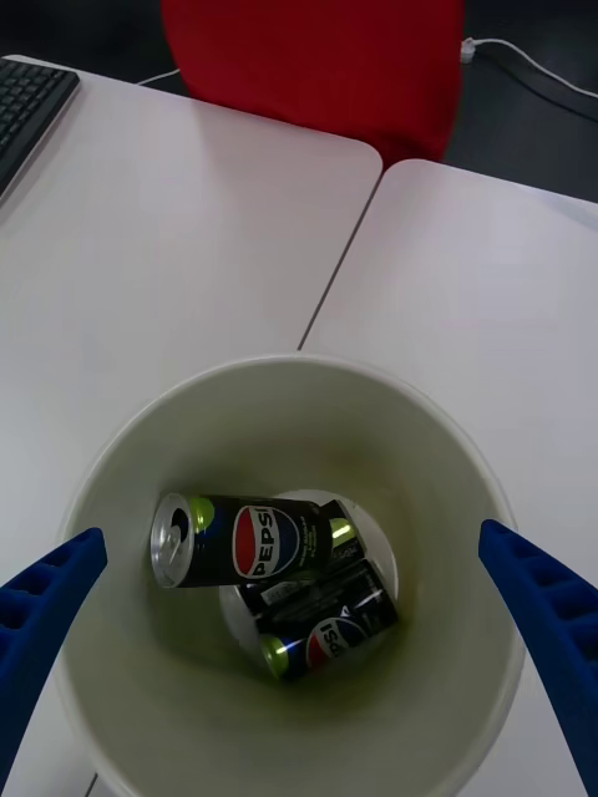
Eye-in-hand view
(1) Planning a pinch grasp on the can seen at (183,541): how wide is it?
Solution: The span of the can seen at (183,541) from edge to edge is 5.0 cm.
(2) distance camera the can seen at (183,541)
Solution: From the look of it, the can seen at (183,541) is 27.0 cm from the camera.
